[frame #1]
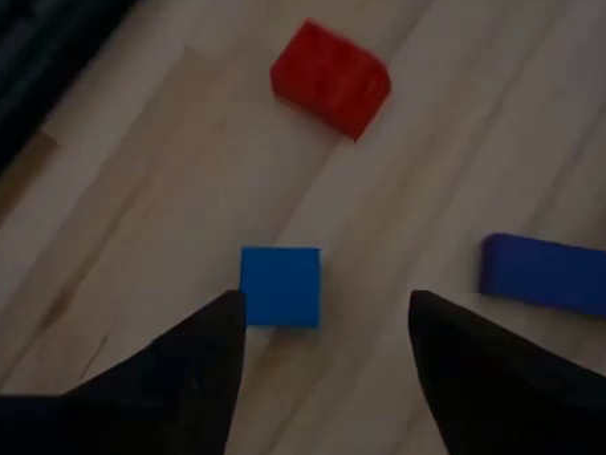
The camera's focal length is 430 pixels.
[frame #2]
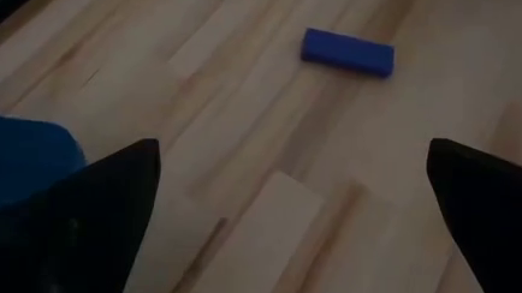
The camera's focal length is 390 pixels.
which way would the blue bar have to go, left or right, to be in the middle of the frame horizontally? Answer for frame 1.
left
